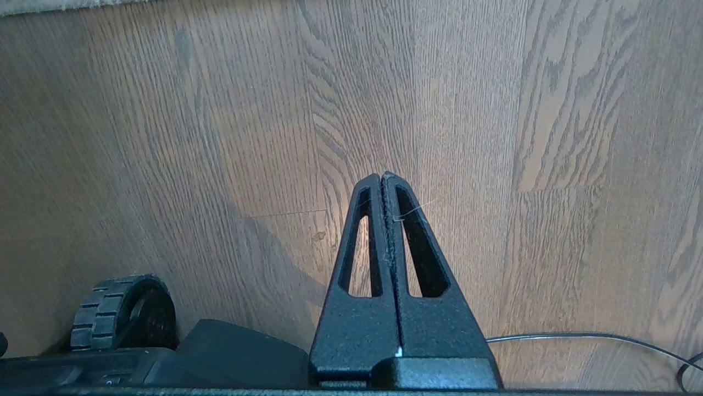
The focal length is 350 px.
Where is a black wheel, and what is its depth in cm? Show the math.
Pixel: (125, 315)
Edges: (76, 313), (174, 311)
Size in pixels = sqrt((174 - 76)^2 + (313 - 311)^2) = 98 px
Physical size: about 12.4 cm
Distance = focal length * physical size / size in pixels = 350 * 12.4 / 98 = 44.3 cm
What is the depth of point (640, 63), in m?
0.41
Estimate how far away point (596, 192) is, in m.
0.47
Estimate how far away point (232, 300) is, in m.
0.55
